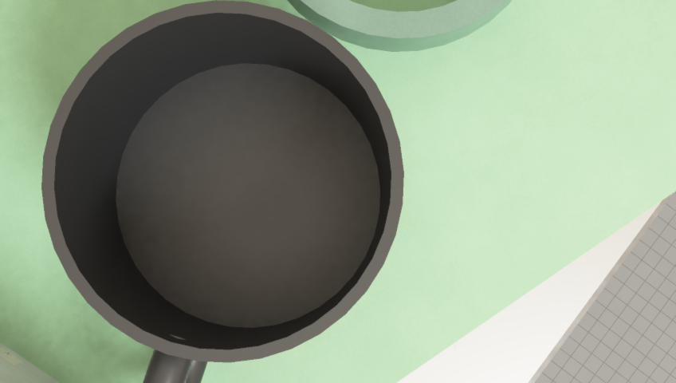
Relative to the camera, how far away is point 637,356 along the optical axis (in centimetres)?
101.9

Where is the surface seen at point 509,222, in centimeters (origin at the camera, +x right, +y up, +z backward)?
(5.2, -0.9, -36.8)

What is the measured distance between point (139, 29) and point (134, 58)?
1.8 cm

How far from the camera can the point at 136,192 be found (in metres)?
0.36

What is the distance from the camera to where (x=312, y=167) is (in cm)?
36.5

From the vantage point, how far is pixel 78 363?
1.201 feet

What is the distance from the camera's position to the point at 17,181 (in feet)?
1.21

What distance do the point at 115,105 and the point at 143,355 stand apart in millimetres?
83

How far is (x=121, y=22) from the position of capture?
371 millimetres

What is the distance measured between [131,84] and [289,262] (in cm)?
7.5

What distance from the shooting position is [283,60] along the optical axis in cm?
35.0

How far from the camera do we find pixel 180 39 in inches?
12.23

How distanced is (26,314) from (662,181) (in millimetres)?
198

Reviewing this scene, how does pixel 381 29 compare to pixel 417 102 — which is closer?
pixel 381 29

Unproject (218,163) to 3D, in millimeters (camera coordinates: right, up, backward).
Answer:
(-36, 9, -365)

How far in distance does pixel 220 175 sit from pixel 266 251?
0.03m

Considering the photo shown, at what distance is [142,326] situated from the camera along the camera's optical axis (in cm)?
28.8

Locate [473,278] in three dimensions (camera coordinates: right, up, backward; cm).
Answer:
(4.1, -2.7, -36.7)

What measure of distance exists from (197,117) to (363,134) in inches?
1.99
